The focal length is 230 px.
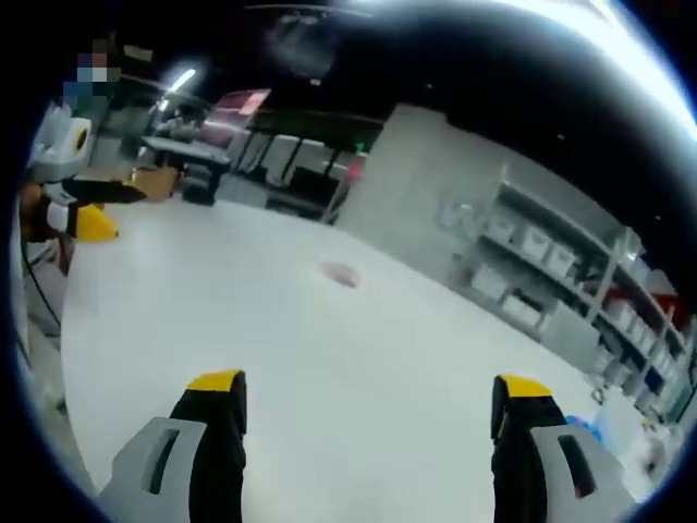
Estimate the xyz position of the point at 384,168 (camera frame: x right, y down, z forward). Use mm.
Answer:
(276, -1320, 2763)

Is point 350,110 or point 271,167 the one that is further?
point 271,167

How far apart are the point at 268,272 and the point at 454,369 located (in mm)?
324

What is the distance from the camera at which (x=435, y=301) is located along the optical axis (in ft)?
2.228

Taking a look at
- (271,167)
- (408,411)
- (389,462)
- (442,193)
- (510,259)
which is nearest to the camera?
(389,462)

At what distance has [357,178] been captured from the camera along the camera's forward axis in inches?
114.63

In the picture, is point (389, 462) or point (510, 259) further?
point (510, 259)

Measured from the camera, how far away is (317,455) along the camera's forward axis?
111 mm

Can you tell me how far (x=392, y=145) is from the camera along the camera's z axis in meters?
2.712

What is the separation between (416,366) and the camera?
0.908ft

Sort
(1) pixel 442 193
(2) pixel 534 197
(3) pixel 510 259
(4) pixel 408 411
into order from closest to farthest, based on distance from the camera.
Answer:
1. (4) pixel 408 411
2. (2) pixel 534 197
3. (3) pixel 510 259
4. (1) pixel 442 193

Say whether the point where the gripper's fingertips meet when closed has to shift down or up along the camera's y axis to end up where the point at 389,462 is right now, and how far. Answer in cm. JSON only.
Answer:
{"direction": "down", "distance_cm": 8.5}

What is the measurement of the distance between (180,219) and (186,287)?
0.250 meters

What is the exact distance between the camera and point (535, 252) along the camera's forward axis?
172.2 centimetres

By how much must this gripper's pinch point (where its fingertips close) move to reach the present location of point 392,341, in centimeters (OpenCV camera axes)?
(3.0, 4.6, 18.9)

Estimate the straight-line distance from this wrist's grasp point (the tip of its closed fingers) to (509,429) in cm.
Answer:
8.3

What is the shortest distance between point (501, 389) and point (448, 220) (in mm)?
2870

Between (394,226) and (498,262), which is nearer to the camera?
(498,262)

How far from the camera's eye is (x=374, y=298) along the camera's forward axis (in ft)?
1.497

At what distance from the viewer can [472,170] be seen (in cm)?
253.9

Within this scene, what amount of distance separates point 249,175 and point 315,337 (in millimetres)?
2580

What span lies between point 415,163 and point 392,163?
0.298 meters

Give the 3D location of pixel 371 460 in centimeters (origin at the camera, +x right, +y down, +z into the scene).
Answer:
(0.6, 13.5, 12.2)

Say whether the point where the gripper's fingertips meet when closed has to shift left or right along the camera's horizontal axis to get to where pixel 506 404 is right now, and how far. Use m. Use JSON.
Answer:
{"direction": "right", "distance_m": 0.051}

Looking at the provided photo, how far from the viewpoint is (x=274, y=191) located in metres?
2.201

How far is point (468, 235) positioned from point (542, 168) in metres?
1.514

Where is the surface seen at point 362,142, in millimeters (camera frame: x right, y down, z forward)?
(-23, -2002, 3199)
